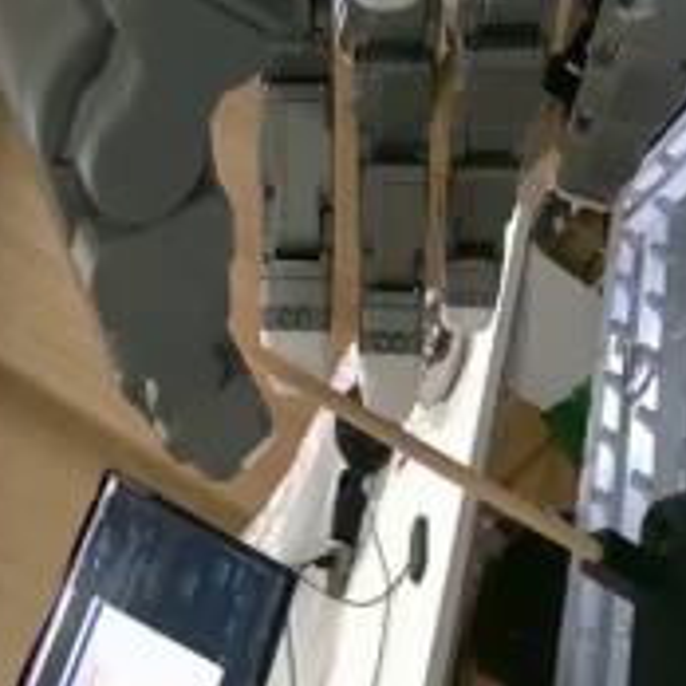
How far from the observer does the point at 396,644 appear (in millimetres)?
581

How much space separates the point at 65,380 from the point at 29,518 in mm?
466

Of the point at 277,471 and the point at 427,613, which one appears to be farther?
the point at 277,471

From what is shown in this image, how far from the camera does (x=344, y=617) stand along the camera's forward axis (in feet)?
2.605

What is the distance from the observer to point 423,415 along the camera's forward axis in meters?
0.781

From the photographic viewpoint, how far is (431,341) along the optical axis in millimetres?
734

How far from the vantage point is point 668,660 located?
0.177 m

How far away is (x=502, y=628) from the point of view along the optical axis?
86.1 cm

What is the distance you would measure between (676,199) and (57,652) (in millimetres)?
851

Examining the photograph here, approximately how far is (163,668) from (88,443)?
190.1cm

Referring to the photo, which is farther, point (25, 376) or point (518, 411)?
point (25, 376)

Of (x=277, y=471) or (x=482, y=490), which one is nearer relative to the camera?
(x=482, y=490)

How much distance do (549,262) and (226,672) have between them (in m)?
0.628

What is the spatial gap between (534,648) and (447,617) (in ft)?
1.150

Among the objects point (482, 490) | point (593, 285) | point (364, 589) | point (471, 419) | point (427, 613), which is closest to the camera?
point (482, 490)

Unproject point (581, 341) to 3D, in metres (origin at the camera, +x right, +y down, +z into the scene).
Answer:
(0.313, -0.002, 0.700)

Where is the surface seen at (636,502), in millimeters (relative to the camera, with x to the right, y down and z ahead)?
(130, 53, 232)

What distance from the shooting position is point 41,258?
253.6 centimetres

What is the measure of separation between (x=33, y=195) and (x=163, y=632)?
2.351m

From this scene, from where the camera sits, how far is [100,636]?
30.36 inches

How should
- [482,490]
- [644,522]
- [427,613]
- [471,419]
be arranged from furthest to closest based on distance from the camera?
[471,419] → [427,613] → [644,522] → [482,490]

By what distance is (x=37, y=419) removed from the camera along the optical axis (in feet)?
7.937

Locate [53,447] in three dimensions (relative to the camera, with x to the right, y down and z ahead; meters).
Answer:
(-1.286, 0.350, 2.406)
